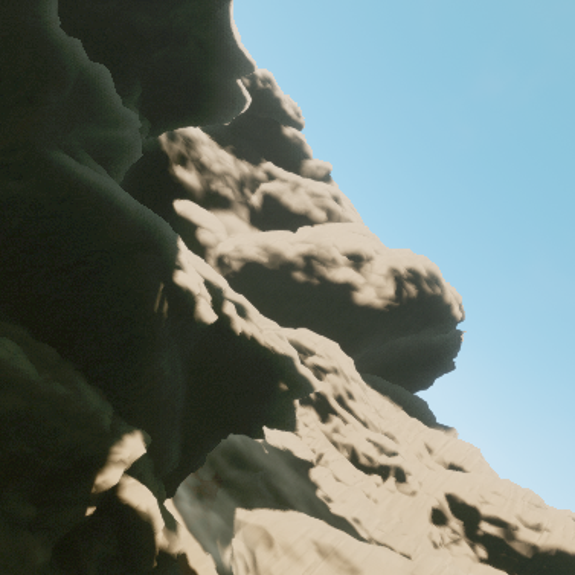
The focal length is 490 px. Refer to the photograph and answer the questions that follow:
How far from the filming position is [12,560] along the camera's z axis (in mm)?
15393

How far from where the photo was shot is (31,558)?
16.0 m

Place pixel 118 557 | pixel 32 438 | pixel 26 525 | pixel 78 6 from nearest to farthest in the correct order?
1. pixel 26 525
2. pixel 32 438
3. pixel 118 557
4. pixel 78 6

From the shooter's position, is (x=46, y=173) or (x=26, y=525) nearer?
(x=26, y=525)

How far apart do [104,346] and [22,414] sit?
7443 millimetres

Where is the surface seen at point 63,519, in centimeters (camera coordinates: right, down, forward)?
(-882, 910, 1784)

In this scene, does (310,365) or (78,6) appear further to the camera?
(310,365)

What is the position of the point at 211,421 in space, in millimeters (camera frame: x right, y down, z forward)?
(-5704, 9768, 34605)

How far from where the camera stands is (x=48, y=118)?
24586 millimetres

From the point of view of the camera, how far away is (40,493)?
17852 mm

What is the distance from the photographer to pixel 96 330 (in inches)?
1019

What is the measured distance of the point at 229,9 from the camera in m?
50.0

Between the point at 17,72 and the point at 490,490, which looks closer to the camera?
the point at 17,72

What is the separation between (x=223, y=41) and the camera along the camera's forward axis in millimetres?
51500

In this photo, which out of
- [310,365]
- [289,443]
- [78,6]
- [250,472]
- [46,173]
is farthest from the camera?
[310,365]

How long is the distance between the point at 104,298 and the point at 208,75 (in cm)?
3665

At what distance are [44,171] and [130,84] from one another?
21.6 metres

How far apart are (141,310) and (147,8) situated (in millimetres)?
30193

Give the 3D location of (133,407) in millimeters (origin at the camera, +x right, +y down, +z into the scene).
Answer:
(-8794, 6826, 26399)

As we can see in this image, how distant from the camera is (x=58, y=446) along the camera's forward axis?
19.1m

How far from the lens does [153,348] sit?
89.2ft

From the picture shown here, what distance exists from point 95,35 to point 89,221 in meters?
23.1

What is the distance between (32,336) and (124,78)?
2789 centimetres
